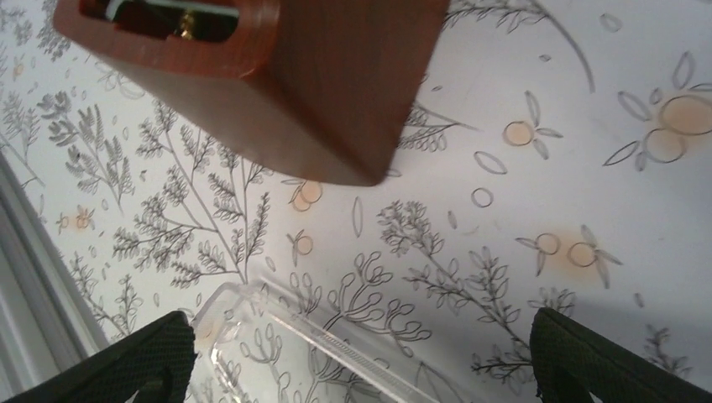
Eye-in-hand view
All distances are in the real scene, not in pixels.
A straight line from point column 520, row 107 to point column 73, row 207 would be twenty-two centimetres long.
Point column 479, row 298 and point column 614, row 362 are four centimetres apart.
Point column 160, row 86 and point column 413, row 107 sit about eight centimetres from each other.
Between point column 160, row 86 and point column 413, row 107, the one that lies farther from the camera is point column 413, row 107.
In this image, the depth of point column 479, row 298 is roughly eleven centimetres.
